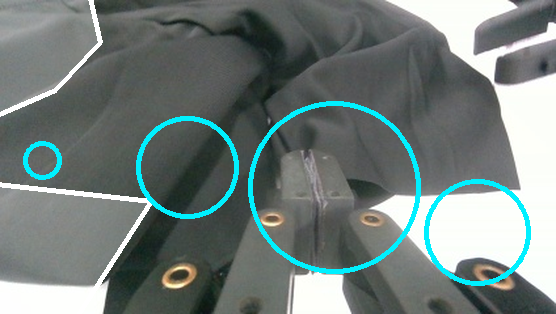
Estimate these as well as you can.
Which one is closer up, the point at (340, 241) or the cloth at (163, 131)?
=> Should be the point at (340, 241).
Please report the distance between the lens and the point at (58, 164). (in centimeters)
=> Close to 9.0 cm.
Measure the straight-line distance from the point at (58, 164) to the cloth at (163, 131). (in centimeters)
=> Around 3.3 cm.
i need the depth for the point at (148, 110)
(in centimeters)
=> I'd estimate 10.6 cm.
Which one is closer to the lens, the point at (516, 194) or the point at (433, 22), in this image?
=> Going with the point at (516, 194).
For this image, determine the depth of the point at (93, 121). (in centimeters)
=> Somewhere near 10.4 cm.
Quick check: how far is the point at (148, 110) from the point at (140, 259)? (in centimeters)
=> About 5.4 cm, straight-line.
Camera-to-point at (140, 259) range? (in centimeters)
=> About 8.1 cm from the camera.
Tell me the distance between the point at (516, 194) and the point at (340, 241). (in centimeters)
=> Estimated: 16.1 cm.
